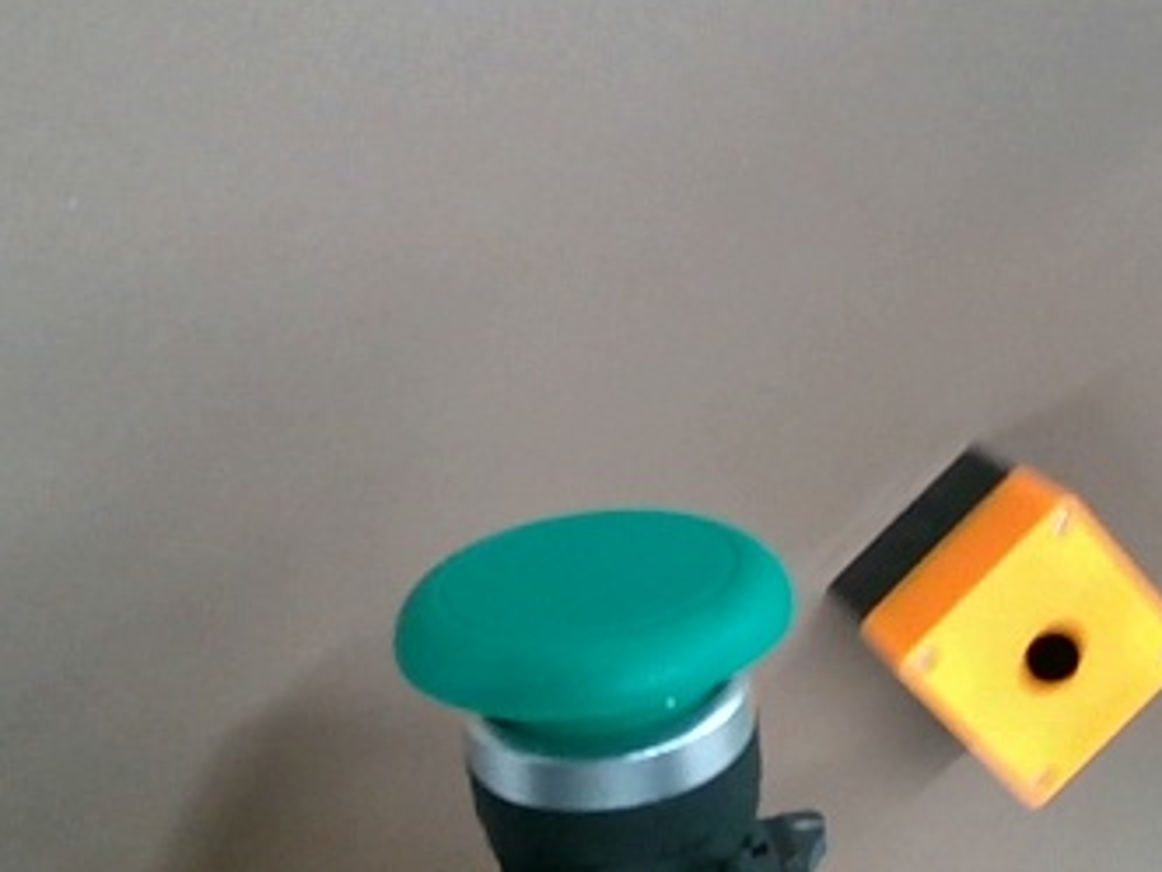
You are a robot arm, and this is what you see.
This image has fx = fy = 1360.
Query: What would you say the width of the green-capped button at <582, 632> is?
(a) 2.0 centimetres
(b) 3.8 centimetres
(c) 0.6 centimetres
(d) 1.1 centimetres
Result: b
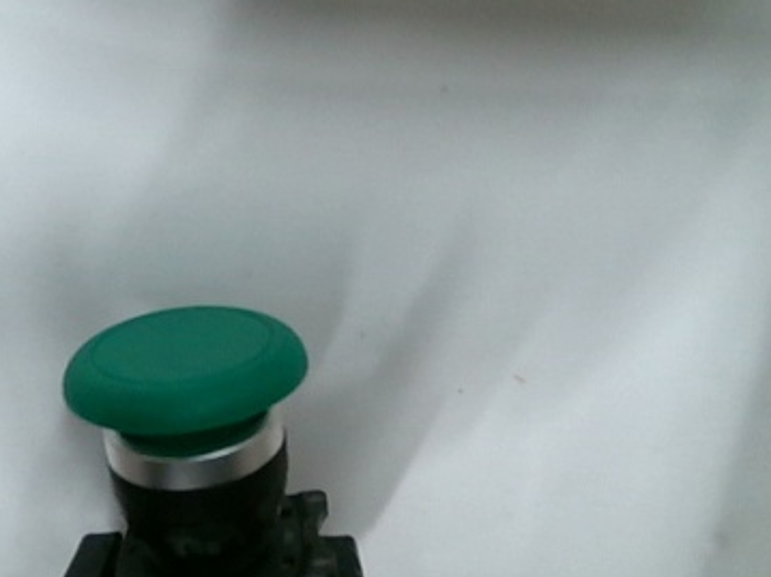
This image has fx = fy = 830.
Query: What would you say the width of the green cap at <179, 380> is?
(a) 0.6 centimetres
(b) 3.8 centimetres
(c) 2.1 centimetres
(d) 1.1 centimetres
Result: b
